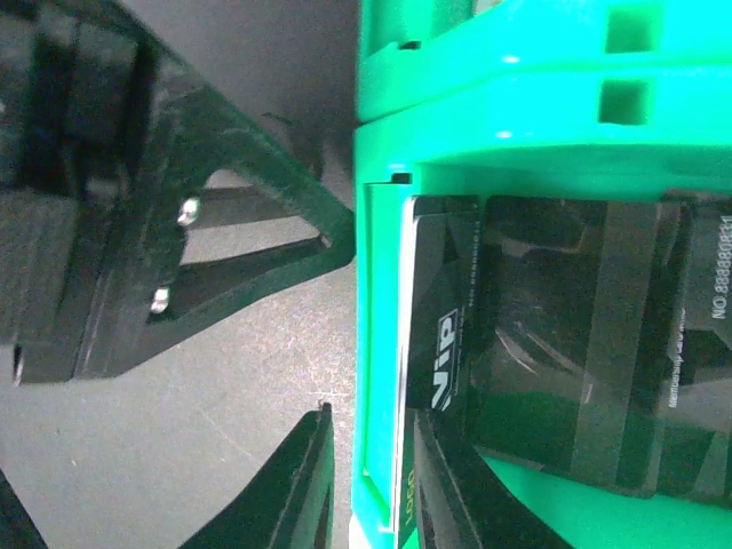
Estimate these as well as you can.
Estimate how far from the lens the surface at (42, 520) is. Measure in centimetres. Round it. approx. 26 centimetres
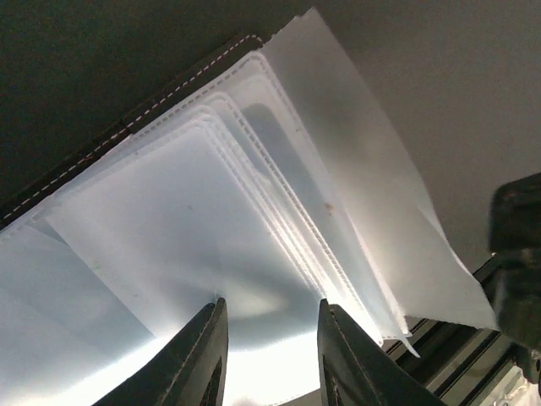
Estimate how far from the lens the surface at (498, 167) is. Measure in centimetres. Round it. approx. 20 centimetres
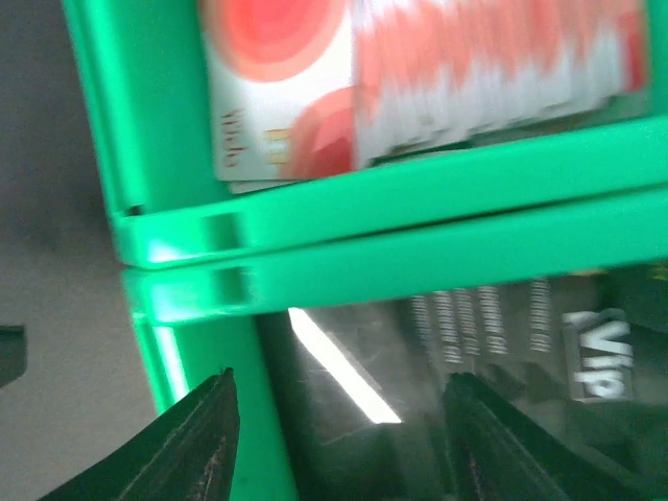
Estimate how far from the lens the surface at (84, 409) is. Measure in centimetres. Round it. approx. 18 centimetres
